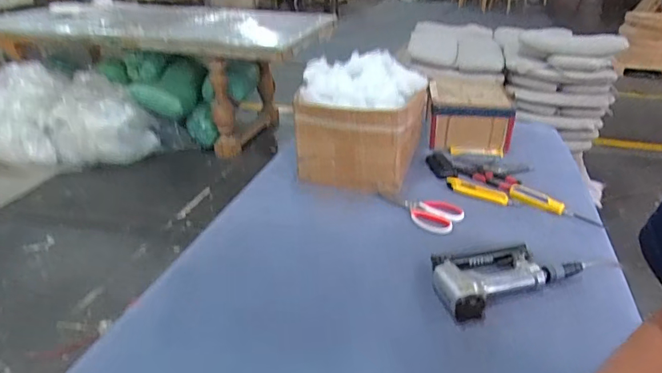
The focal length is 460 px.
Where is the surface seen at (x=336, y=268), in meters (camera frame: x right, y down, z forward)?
(0.011, 0.150, 0.840)

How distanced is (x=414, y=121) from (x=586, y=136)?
1358mm

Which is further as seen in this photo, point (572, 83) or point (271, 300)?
point (572, 83)

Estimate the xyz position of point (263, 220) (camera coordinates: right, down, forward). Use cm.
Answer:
(-13.4, 6.7, 92.7)

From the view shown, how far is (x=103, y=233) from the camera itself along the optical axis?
218.3cm

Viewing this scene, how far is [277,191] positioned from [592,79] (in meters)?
1.60

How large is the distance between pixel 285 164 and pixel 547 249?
0.64 meters

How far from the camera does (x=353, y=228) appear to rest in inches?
35.63

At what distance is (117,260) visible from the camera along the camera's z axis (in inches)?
82.03

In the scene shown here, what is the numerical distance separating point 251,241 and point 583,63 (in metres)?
1.75

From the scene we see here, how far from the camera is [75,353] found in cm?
160.5

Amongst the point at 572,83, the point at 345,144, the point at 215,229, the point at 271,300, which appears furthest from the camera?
the point at 572,83

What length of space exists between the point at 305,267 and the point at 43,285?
1.59 metres

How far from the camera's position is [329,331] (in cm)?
75.5

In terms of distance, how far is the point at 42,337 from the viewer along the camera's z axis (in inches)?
66.39

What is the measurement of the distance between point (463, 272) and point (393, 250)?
0.16 m

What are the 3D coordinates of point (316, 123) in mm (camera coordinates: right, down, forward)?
(-31, -138, 993)

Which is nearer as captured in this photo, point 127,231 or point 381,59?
point 381,59

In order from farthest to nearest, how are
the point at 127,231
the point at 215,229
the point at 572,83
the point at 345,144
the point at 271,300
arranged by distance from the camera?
the point at 127,231 → the point at 572,83 → the point at 345,144 → the point at 215,229 → the point at 271,300

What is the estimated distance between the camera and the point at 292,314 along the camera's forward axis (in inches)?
30.63

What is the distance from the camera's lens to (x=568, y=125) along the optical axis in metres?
1.93

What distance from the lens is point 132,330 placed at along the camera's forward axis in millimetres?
697

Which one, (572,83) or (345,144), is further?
(572,83)
